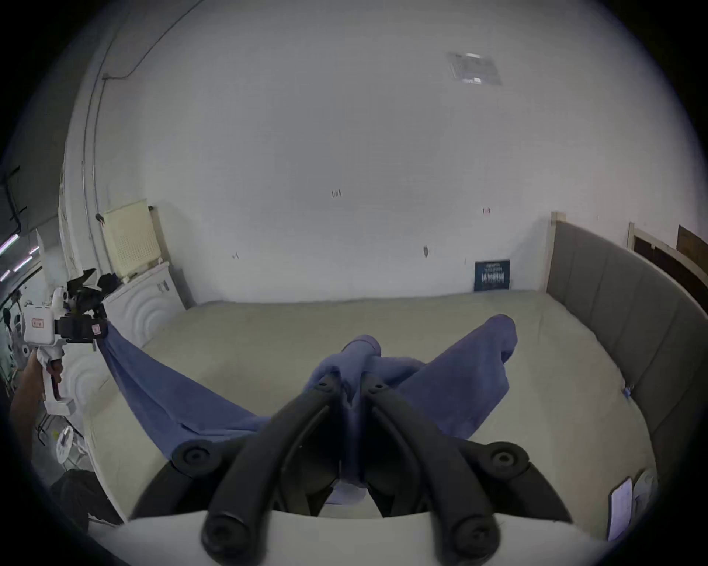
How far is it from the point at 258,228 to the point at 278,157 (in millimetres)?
358

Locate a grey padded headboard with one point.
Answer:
(619, 307)

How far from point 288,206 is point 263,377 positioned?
0.707 meters

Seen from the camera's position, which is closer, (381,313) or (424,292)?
(381,313)

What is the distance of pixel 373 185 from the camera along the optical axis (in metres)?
0.776

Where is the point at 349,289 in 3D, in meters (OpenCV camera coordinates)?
(-0.024, 0.028, 0.976)

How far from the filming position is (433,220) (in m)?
0.787

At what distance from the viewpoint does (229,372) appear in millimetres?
593

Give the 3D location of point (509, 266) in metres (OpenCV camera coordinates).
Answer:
(0.707, -0.075, 0.784)

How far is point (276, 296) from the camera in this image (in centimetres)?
108.3

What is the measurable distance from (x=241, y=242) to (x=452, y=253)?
40.79 inches

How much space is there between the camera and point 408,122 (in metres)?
0.641

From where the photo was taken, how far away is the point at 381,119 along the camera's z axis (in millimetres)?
655

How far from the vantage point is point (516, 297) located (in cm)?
70.6

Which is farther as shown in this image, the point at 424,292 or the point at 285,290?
the point at 285,290

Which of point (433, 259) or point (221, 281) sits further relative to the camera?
point (221, 281)

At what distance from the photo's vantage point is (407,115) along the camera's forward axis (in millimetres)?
629

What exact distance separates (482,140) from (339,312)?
936 mm
